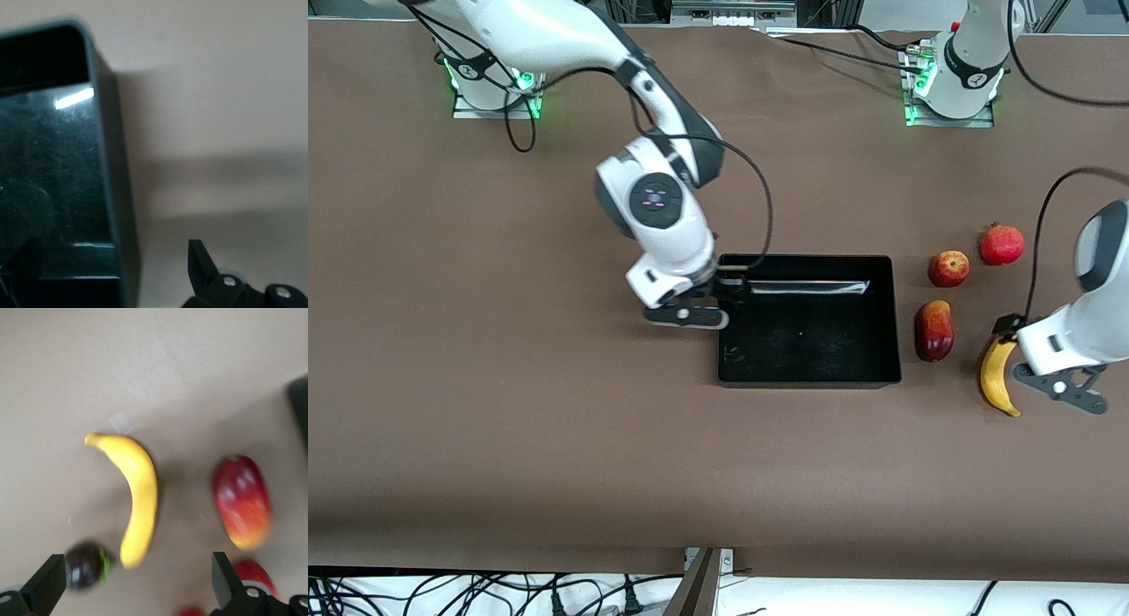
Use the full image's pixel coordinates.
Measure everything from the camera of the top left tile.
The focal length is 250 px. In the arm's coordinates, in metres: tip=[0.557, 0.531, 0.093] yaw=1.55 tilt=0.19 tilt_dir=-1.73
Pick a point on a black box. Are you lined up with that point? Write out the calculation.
Black box: at (24, 179)
Going straight down, the gripper lands at: (126, 229)
Gap right in the picture: about -0.127 m
Gap up in the picture: about 0.023 m
Picture right, in the arm's axes = (cos(yaw), sin(yaw)) = (cos(1.55), sin(1.55)) = (0.021, 1.000)
Picture up, in the arm's axes = (-sin(yaw), cos(yaw)) = (-1.000, 0.021)
Move = gap right * picture right + gap up * picture up = -0.127 * (0.021, 1.000) + 0.023 * (-1.000, 0.021) = (-0.026, -0.127) m
Target = tip + move = (0.557, 0.531) + (-0.026, -0.127) = (0.531, 0.404) m
Distance to move = sqrt((-0.026)^2 + (-0.127)^2) = 0.130 m
Lined up (within 0.02 m)? 0.130 >= 0.02, so no
